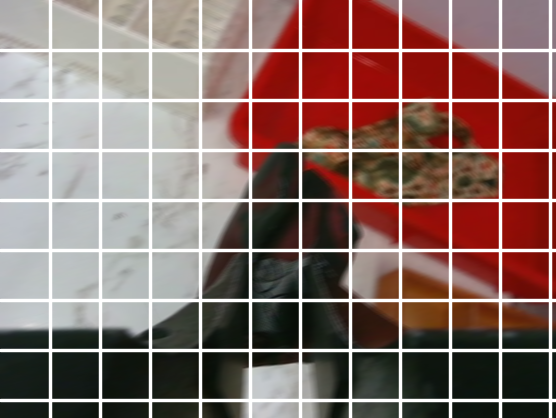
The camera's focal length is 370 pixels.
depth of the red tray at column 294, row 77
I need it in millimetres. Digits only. 483
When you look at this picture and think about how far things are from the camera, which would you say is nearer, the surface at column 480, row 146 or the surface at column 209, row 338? surface at column 209, row 338
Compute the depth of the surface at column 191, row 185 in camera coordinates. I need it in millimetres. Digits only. 395
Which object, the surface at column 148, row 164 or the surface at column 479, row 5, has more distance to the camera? surface at column 479, row 5
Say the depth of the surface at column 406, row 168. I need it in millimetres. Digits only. 440
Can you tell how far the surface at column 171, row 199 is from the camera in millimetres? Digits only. 383
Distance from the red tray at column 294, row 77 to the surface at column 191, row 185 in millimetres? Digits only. 206
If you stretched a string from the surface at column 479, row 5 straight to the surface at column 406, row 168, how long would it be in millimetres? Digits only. 244
